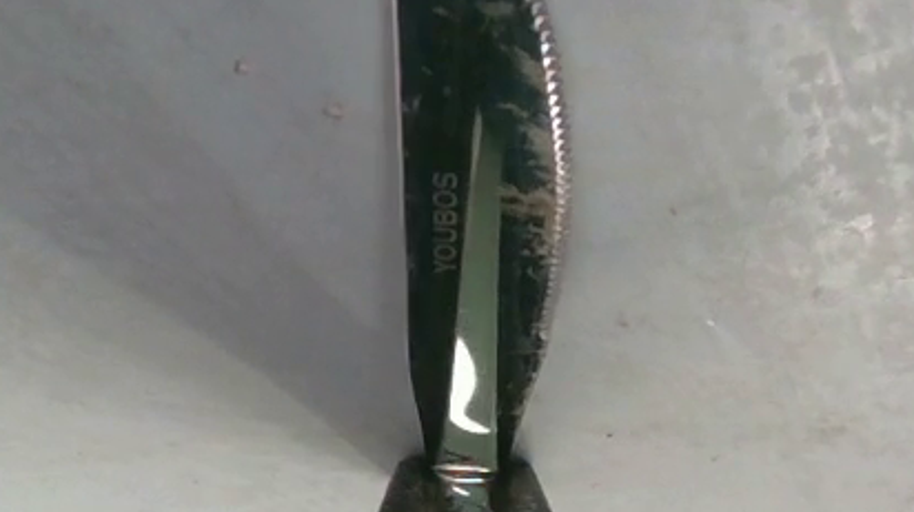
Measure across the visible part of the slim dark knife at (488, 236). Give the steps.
True span: about 1.5 cm
Edges: (406, 240), (562, 234)
Span in pixels = sqrt((562 - 406)^2 + (240 - 234)^2) = 156 px
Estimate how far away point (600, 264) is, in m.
0.099
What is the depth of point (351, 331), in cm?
11.4
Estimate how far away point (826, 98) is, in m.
0.077
